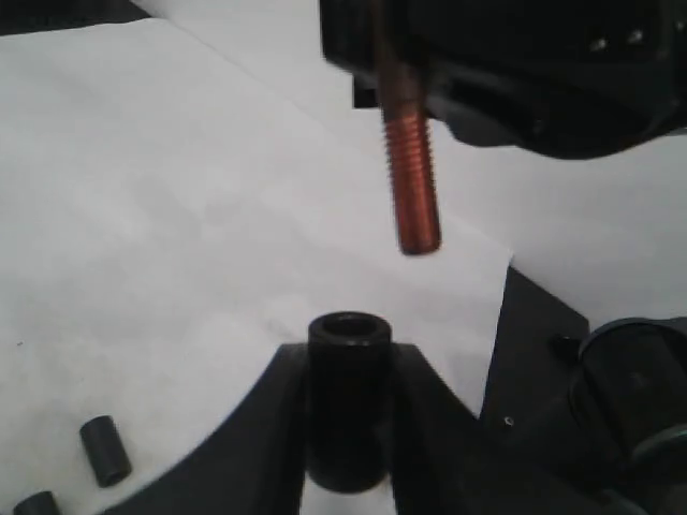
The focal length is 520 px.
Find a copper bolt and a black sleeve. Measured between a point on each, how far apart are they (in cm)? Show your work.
Copper bolt: at (413, 182), depth ≈ 9.9 cm
Black sleeve: at (349, 412), depth ≈ 10.3 cm
Difference across the image ≈ 4.6 cm
Depth difference = 10.3 − 9.9 = 0.4 cm
Distance = √(difference across the image² + depth difference²) = √(4.6² + 0.4²) = 4.6 cm
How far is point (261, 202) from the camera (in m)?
0.559
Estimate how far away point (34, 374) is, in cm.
32.2
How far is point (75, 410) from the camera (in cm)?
31.7
